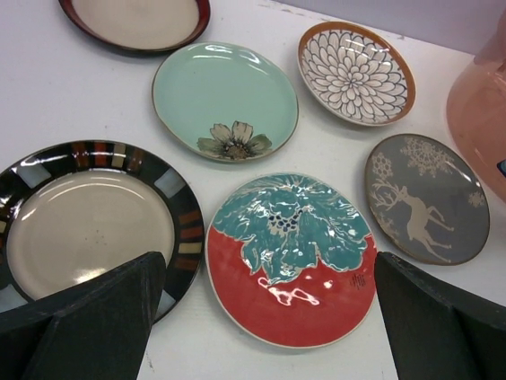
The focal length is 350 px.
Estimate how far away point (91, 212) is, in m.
0.381
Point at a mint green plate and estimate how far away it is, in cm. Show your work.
Position in the image: (222, 98)
Edges: (153, 102), (297, 102)
Span in pixels = 297 - 153 = 144 px
Real span ≈ 19.4 cm
Distance = focal length × real span / span in pixels = 350 × 19.4 / 144 = 47.2 cm
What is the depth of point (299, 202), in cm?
44.5
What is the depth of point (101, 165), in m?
0.388
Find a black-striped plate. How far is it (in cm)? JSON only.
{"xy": [81, 207], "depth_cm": 38.0}
